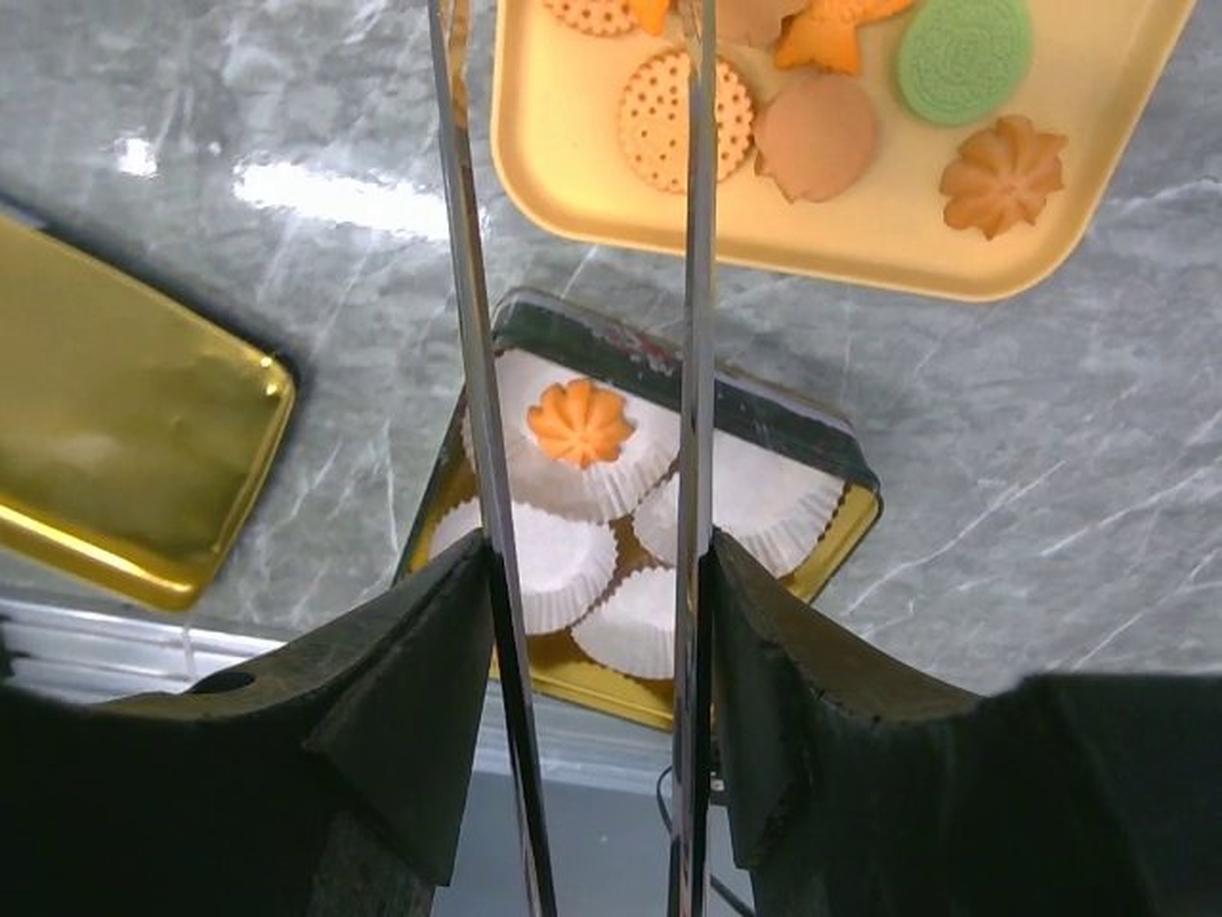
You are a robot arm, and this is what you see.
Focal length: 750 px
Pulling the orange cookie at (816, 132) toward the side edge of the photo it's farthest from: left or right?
left
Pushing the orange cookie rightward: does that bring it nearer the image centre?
no
